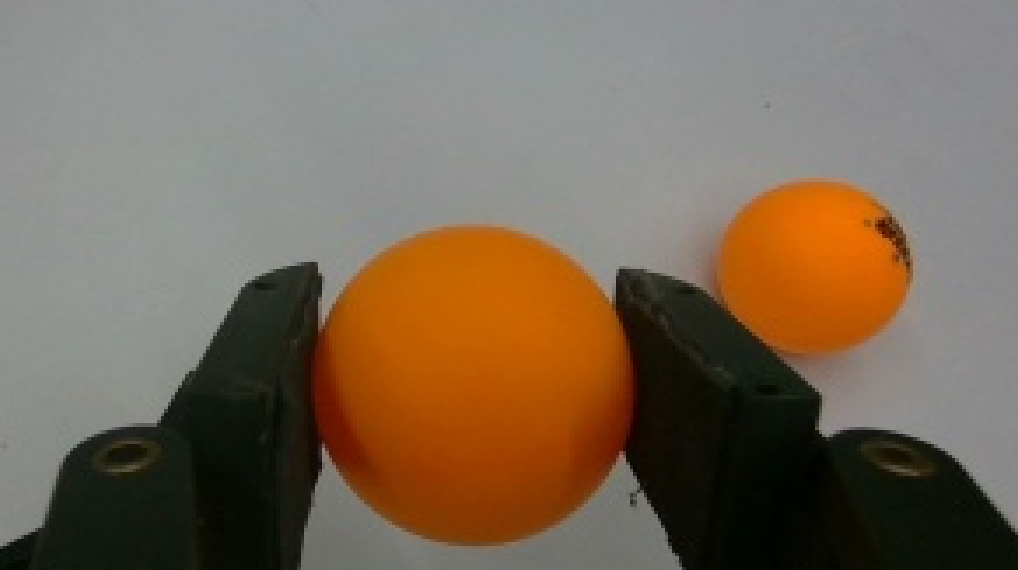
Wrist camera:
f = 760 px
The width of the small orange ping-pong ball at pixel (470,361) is 4cm.
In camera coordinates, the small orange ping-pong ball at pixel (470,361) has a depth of 8cm.
